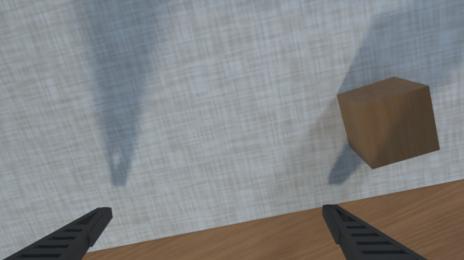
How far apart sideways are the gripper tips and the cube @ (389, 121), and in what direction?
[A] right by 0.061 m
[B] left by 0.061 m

A

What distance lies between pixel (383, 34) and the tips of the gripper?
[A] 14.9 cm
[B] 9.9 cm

B

